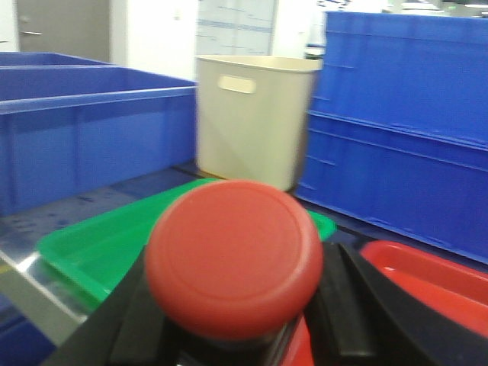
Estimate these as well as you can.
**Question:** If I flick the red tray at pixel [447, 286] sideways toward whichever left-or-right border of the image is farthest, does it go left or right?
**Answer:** left

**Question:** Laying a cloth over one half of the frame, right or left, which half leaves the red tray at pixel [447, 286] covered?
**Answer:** right

